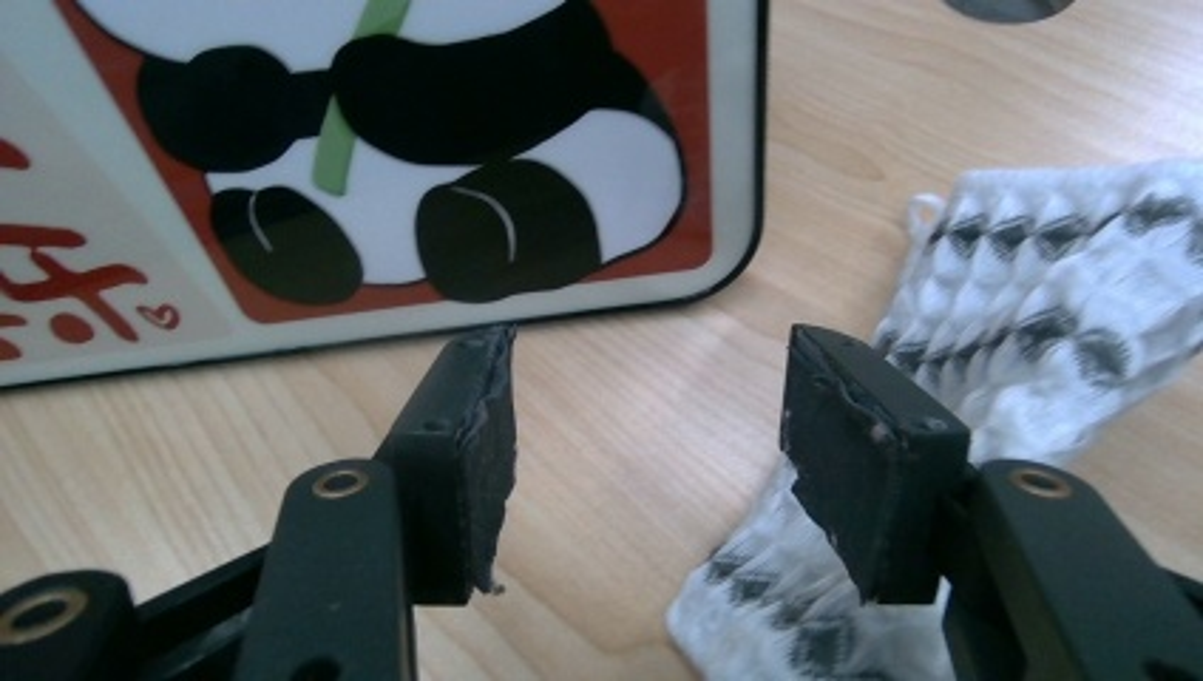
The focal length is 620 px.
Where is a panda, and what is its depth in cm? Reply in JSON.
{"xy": [506, 163], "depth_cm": 15.4}
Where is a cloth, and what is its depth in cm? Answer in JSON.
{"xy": [1037, 327], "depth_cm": 11.2}
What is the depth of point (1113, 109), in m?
0.20
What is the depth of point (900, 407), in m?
0.08
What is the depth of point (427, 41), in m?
0.13
